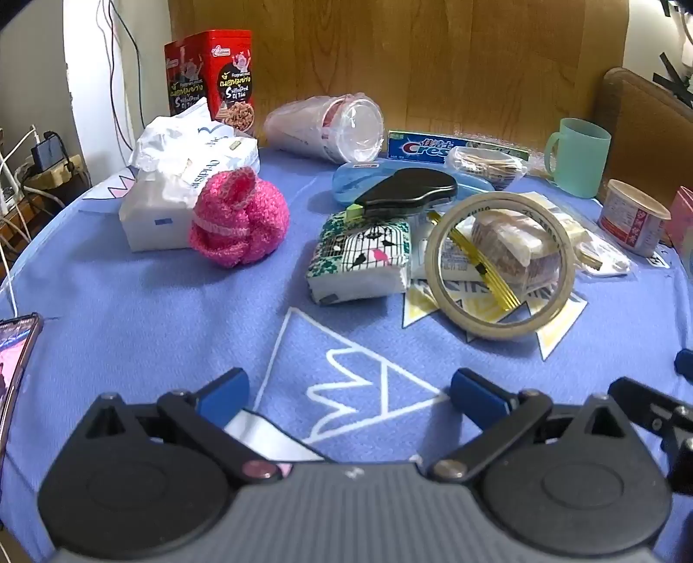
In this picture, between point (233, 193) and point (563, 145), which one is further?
point (563, 145)

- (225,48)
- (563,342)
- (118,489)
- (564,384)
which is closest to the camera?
(118,489)

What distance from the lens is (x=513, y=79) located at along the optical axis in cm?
36.2

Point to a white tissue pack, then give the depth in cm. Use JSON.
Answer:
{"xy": [173, 191], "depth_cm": 20.3}

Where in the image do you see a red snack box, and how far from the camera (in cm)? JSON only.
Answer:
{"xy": [217, 74], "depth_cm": 28.0}

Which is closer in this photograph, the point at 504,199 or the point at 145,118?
the point at 504,199

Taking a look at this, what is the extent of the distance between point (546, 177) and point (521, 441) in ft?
1.493

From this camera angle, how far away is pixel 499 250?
0.577 ft

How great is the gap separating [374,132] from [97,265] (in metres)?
0.339

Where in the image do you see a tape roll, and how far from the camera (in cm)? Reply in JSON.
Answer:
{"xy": [503, 264], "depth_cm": 17.3}

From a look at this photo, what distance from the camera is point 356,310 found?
182 mm

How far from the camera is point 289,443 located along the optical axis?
124 millimetres

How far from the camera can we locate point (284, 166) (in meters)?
0.362

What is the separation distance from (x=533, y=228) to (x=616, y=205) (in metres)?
0.194

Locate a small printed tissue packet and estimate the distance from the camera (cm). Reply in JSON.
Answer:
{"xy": [362, 260], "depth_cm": 17.0}

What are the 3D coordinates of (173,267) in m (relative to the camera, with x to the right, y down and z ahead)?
(-0.134, -0.022, 0.212)

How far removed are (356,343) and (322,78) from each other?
1.484 ft

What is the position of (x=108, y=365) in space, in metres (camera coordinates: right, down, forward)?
(-0.145, 0.040, 0.148)

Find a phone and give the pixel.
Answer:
(15,355)

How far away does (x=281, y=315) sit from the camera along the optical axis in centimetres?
17.8

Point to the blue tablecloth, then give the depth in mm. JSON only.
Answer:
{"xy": [173, 312], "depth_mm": 180}

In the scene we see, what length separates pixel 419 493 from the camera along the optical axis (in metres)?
0.053

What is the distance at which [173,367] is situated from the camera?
0.150 m
